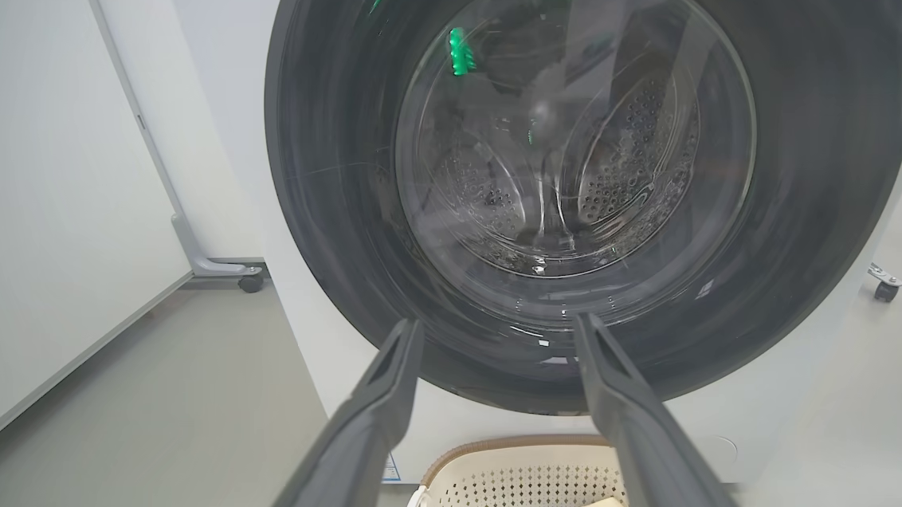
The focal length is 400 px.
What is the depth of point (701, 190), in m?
0.34
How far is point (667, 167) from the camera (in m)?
0.35
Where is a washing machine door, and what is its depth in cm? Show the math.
Location: (815, 174)
Endpoints: (277, 195), (888, 195)
Size in pixels = 888 − 277 = 611 px
Physical size ≈ 45.8 cm
Distance from the camera = focal length × physical size ÷ size in pixels = 400 × 45.8 ÷ 611 = 30.0 cm
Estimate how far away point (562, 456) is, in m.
0.48
